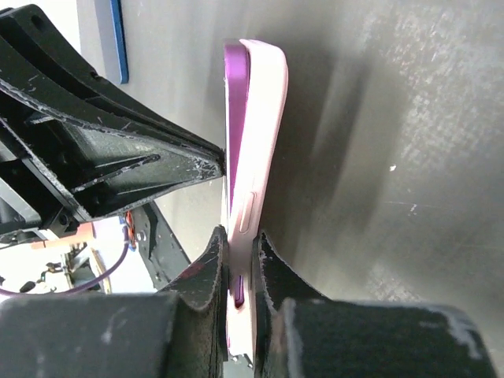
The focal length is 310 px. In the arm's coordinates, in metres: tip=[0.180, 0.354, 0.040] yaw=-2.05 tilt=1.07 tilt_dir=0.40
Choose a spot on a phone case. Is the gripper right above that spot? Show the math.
Phone case: pixel (260, 142)
Going straight down, the gripper lands at: (286, 221)
Gap right in the picture ~ 0.030 m, after correcting for the viewing angle (in raw pixels, the point is left of the landing spot)
Gap up in the picture ~ 0.047 m
Picture right, in the arm's axes = (cos(yaw), sin(yaw)) = (cos(-2.05), sin(-2.05)) = (-0.461, -0.887)
Picture up, in the arm's axes = (-sin(yaw), cos(yaw)) = (0.887, -0.461)
Move = gap right * picture right + gap up * picture up = 0.030 * (-0.461, -0.887) + 0.047 * (0.887, -0.461) = (0.028, -0.048) m
Goal = tip + move = (0.180, 0.354) + (0.028, -0.048) = (0.208, 0.306) m
Distance to move = sqrt(0.028**2 + (-0.048)**2) = 0.056 m
Lined up (within 0.02 m)? 0.056 >= 0.02, so no
